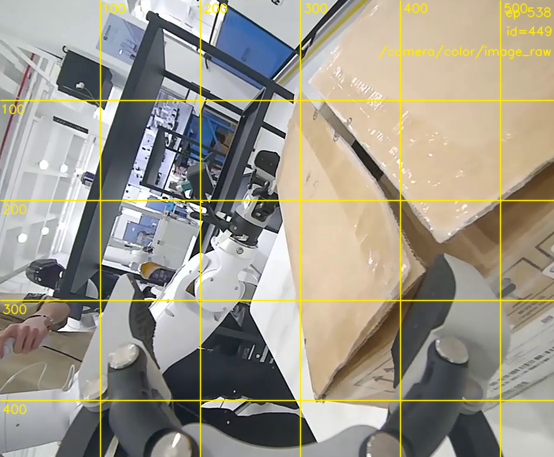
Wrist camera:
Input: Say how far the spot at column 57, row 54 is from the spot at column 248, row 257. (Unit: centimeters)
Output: 497.2 centimetres
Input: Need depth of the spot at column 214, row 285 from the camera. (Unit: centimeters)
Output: 46.6 centimetres
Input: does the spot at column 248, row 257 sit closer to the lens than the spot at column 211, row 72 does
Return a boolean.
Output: True
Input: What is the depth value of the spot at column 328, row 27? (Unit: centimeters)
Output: 311.9 centimetres
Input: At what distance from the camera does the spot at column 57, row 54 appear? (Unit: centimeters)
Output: 386.0 centimetres
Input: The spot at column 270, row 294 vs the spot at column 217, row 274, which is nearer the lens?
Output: The spot at column 217, row 274
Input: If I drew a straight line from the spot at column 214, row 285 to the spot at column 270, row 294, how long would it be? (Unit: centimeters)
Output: 25.8 centimetres
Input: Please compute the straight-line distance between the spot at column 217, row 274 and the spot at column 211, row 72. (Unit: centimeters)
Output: 407.5 centimetres
